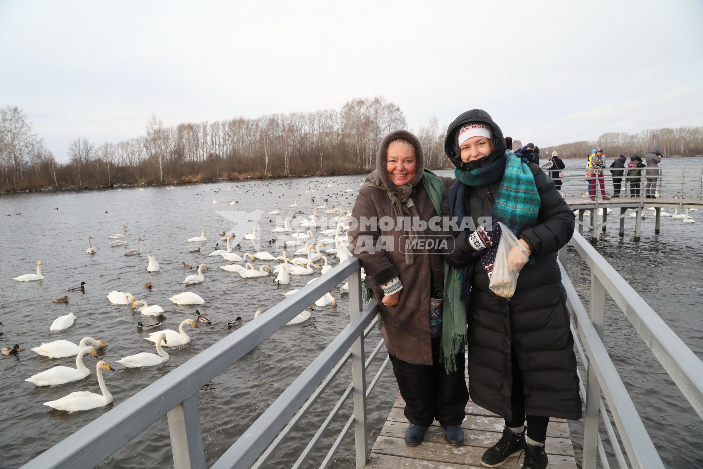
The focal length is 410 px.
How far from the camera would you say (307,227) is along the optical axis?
65.1 feet

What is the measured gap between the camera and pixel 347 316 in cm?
916

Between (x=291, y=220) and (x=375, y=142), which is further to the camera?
(x=375, y=142)

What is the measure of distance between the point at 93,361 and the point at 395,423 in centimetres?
690

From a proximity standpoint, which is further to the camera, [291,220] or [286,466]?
[291,220]

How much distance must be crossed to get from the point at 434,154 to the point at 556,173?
54541 millimetres

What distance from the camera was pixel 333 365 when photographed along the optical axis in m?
1.89

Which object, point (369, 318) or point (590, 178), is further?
point (590, 178)

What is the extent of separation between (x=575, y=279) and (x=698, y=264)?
13.9 ft

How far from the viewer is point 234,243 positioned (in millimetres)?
17234

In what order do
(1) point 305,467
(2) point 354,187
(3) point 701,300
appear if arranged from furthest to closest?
1. (2) point 354,187
2. (3) point 701,300
3. (1) point 305,467

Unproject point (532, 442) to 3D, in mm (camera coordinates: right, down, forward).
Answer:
(1056, 1208, 2391)

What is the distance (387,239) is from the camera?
238cm

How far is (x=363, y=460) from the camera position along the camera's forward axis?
2.58m

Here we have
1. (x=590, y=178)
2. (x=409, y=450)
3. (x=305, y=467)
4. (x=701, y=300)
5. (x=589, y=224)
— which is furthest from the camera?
(x=589, y=224)

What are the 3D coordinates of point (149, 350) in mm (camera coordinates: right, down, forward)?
(-3889, 2243, 7922)

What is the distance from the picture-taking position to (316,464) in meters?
4.88

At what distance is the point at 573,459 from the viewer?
256 centimetres

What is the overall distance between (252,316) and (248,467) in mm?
8296

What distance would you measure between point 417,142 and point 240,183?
176 feet

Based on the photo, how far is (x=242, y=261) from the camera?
1395cm

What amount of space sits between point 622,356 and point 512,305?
21.4 feet

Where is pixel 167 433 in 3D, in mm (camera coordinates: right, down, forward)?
(-2487, 2685, 5551)
